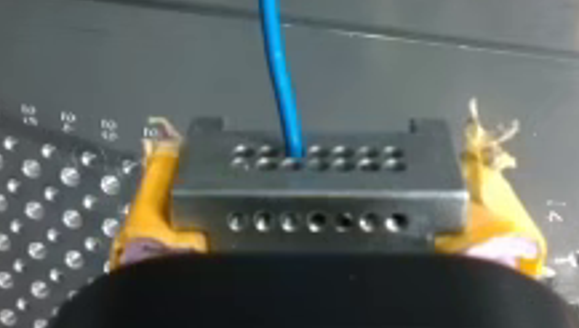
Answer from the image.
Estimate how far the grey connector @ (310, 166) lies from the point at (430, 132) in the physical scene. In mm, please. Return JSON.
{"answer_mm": 21}
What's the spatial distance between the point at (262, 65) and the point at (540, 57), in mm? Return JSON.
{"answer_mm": 101}
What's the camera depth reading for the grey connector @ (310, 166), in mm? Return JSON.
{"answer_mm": 121}
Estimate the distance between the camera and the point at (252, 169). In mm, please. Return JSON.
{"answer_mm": 121}
